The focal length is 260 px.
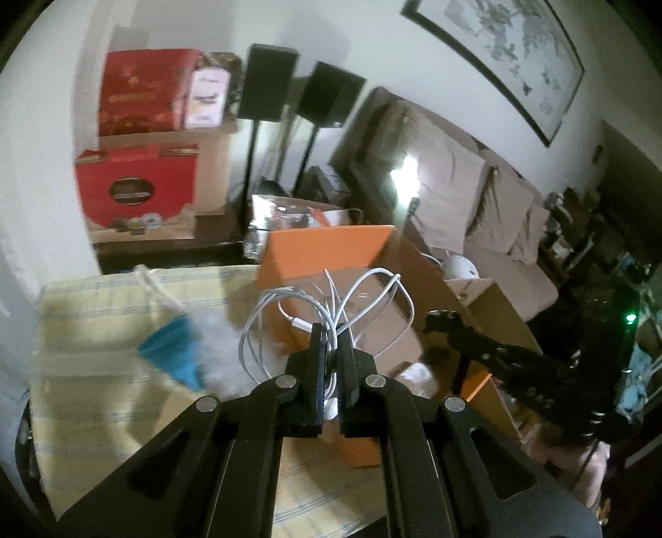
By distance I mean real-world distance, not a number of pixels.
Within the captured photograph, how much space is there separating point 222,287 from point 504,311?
60.7 cm

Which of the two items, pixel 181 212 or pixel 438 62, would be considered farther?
pixel 438 62

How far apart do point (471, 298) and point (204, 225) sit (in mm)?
737

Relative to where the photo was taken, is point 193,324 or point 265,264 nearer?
point 193,324

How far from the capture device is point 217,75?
441 millimetres

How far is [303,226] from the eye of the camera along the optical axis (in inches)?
29.01

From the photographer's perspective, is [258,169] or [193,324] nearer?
[193,324]

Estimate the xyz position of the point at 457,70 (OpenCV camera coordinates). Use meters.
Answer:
(0.632, -0.965, 0.858)

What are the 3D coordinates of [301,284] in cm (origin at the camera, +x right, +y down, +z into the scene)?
(-4.2, 2.7, 39.5)

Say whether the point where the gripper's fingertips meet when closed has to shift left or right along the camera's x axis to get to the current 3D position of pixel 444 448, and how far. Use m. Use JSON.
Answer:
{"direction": "right", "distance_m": 0.032}

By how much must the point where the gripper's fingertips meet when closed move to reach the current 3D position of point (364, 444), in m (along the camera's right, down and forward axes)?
(0.032, 0.125, 0.060)

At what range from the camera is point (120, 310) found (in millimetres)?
249

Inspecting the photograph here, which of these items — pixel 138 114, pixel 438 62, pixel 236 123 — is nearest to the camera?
pixel 138 114

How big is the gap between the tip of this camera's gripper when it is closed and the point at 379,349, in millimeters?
255

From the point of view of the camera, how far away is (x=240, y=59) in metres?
0.545

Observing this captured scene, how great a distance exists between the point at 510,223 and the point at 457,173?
0.661 metres

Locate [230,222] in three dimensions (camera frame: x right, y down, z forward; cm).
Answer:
(-28.8, -13.2, 70.0)

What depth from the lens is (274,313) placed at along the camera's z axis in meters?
0.293

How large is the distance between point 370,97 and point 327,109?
32.8cm

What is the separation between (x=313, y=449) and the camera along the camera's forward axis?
232 mm

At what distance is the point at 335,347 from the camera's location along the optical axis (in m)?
0.108

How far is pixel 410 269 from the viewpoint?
43.0 centimetres

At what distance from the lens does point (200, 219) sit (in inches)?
26.15

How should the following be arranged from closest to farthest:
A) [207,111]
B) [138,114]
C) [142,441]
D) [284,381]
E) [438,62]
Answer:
[284,381]
[142,441]
[138,114]
[207,111]
[438,62]

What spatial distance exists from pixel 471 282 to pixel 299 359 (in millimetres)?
518

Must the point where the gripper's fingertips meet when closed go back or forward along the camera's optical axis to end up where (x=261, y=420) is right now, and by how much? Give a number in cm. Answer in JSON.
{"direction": "back", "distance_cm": 7.2}

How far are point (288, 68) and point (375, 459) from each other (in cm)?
78.4
